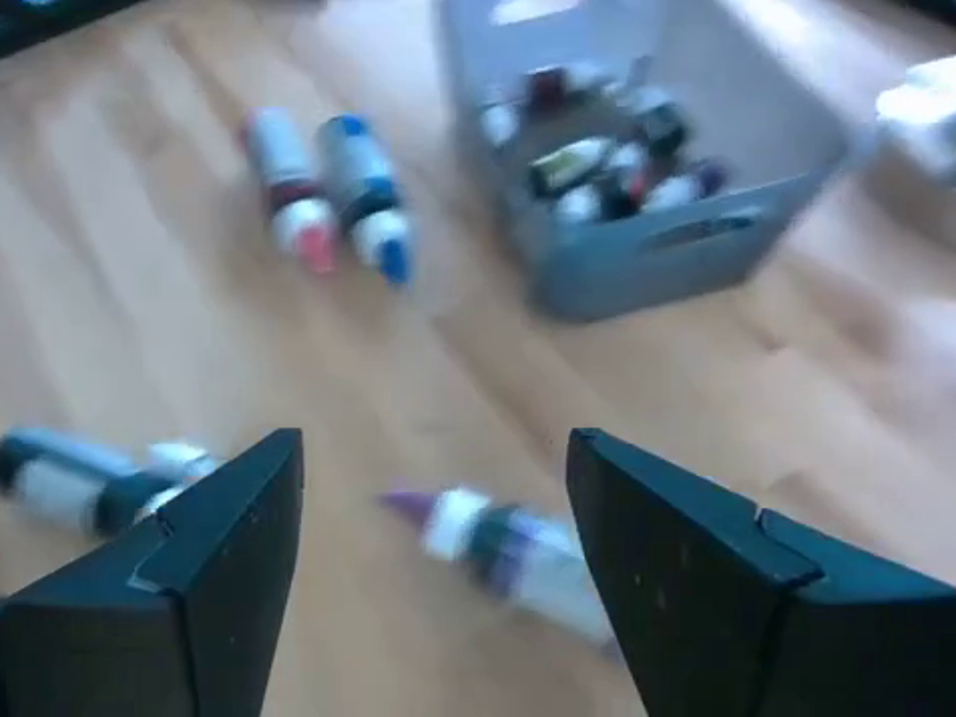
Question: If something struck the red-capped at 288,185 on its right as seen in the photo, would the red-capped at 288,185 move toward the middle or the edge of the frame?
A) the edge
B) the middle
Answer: A) the edge

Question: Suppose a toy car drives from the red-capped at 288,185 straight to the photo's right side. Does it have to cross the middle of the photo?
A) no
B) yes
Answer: B) yes

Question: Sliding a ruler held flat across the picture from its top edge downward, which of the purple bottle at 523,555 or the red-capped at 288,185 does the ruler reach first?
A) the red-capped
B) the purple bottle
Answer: A) the red-capped

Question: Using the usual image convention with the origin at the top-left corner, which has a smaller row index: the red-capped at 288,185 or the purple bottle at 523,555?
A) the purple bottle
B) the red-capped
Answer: B) the red-capped

